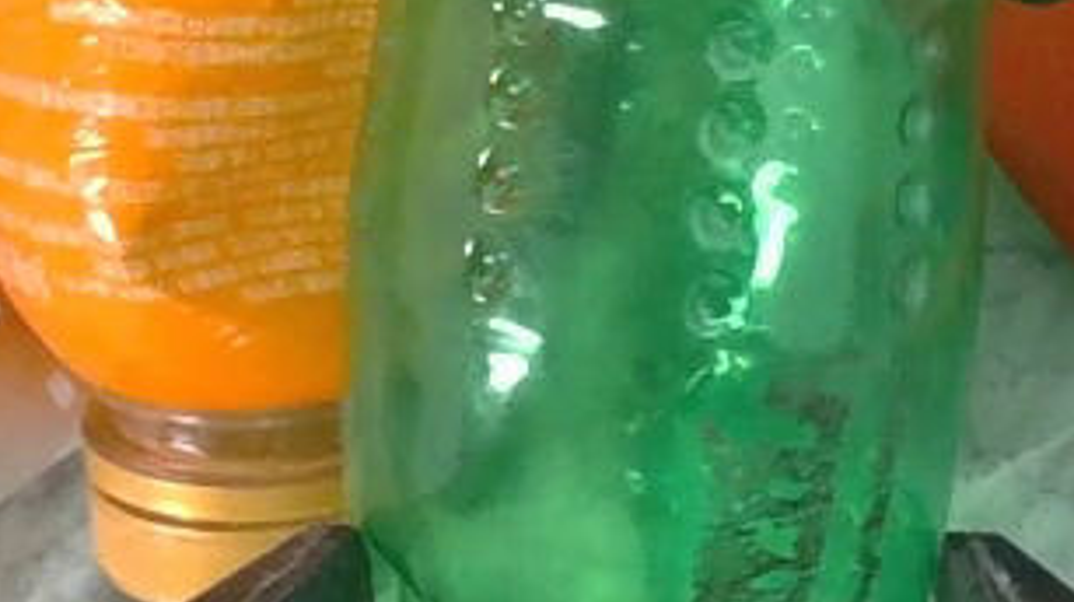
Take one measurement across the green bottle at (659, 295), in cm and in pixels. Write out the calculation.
True size ≈ 5.5 cm
Edges: (351, 295), (977, 295)
Size in pixels = 977 - 351 = 626 px
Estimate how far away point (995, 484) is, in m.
0.171
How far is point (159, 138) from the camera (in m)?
0.147
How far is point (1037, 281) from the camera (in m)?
0.167
